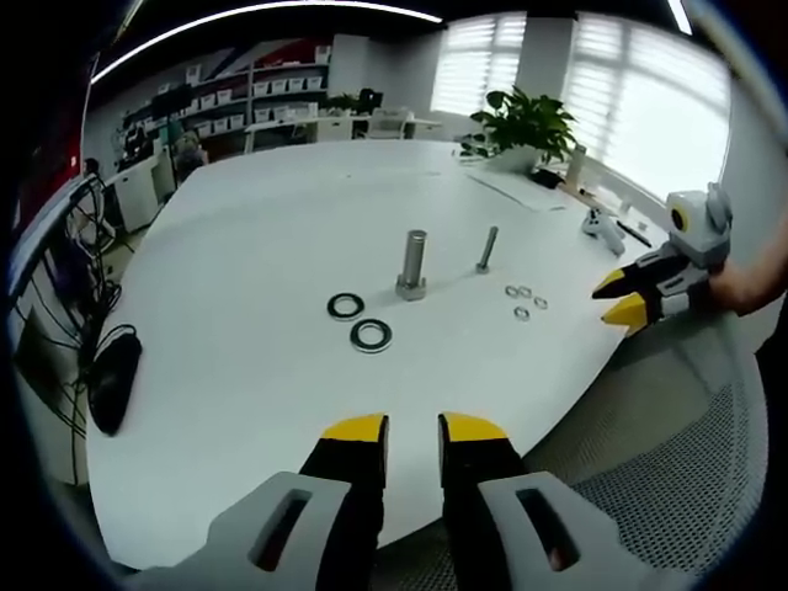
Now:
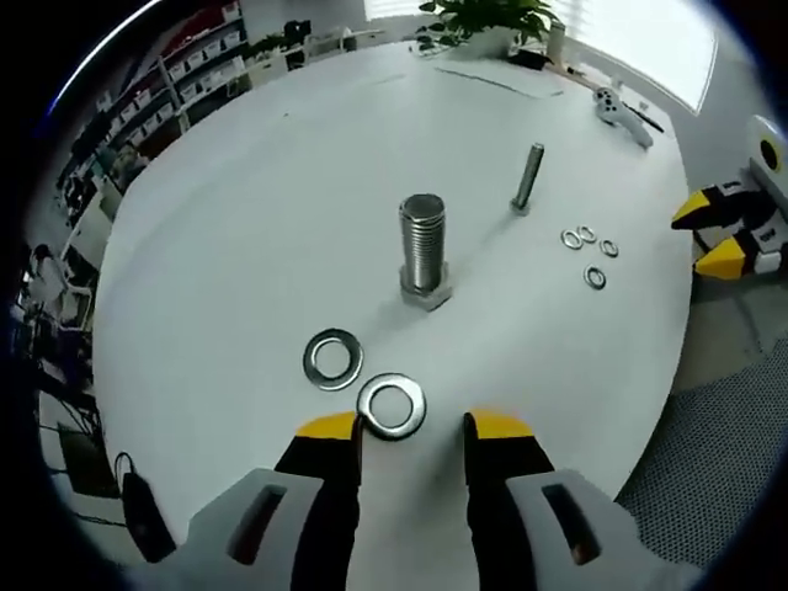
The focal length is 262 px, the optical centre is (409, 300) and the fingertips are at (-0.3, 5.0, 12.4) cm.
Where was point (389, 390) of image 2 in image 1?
[373, 328]
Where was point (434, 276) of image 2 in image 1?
[415, 276]
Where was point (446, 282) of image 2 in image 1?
[422, 288]
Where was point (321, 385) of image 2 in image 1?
[335, 317]
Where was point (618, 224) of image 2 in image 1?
[555, 292]
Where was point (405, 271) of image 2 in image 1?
[401, 274]
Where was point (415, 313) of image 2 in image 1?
[400, 299]
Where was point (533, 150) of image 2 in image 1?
[493, 229]
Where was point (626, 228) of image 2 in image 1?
[559, 295]
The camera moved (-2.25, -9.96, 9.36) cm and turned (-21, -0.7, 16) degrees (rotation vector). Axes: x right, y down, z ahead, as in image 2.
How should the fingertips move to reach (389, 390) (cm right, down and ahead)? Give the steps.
In image 1: (373, 328)
Lens distortion: small
Without the rotation = (373, 328) rotated by (21, 0.7, -16) degrees = (371, 240)
Parallax in y = 240 - 390 = -150 px
Pixels from centre = 240 - 300 = -60 px
Depth = (focal length * move down - pixels from centre * move ahead) / parallax = (262 * (-9.96) - (-60) * 9.36) / (-150) = (-2609.52 - (-561.6)) / (-150) = -2047.92 / (-150) = 13.7 cm
Right of the camera ≈ -1.1 cm
Down from the camera ≈ 4.9 cm
Offset = (right, down, depth) - fingertips = (-1.1, 4.9, 13.7) - (-0.3, 5.0, 12.4) = (-0.8, -0.1, 1.3) cm
Is that point where the fingertips would close? maybe
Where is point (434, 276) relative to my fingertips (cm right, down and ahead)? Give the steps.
In image 1: (415, 276)
Lens distortion: small
Without the rotation = (415, 276) rotated by (21, 0.7, -16) degrees = (397, 171)
Parallax in y = 171 - 276 = -105 px
Pixels from centre = 171 - 300 = -129 px
Depth = (focal length * move down - pixels from centre * move ahead) / parallax = (262 * (-9.96) - (-129) * 9.36) / (-105) = (-2609.52 - (-1207.44)) / (-105) = -1402.08 / (-105) = 13.4 cm
Right of the camera = (x - centre x) * depth / focal length = (434 - 409) * 13.4 / 262 = 1.3 cm
Down from the camera = (y - centre y) * depth / focal length = (276 - 300) * 13.4 / 262 = -1.2 cm
Offset = (right, down, depth) - fingertips = (1.3, -1.2, 13.4) - (-0.3, 5.0, 12.4) = (1.6, -6.2, 1.0) cm
Is that point where the fingertips would close? no
